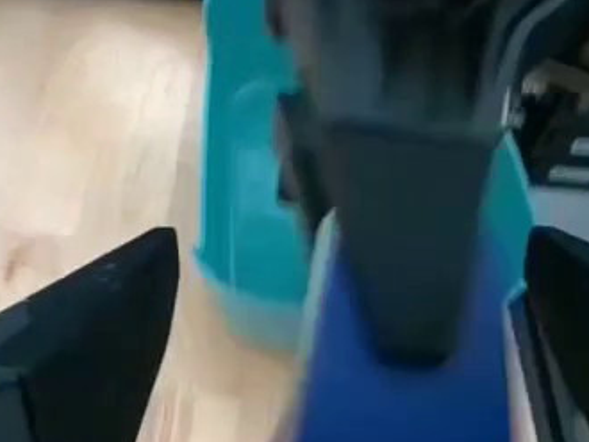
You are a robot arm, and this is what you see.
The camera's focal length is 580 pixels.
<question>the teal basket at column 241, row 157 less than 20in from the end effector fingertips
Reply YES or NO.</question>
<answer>YES</answer>
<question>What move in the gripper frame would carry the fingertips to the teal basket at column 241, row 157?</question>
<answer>left 1.7in, down 2.4in and forward 9.1in</answer>
